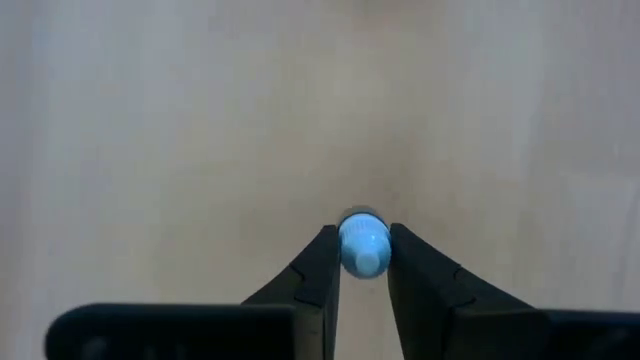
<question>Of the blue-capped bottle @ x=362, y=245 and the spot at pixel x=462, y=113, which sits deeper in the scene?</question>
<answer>the spot at pixel x=462, y=113</answer>
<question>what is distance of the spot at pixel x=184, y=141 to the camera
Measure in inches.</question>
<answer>approximately 6.2 in</answer>
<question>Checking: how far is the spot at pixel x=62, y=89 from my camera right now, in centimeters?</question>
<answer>approximately 16.2 cm</answer>
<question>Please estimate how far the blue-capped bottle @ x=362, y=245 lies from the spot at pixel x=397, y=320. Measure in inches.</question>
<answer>approximately 0.9 in</answer>
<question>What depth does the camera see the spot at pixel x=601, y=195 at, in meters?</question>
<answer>approximately 0.145 m</answer>
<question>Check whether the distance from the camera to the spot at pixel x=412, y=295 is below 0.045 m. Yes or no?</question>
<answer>no</answer>
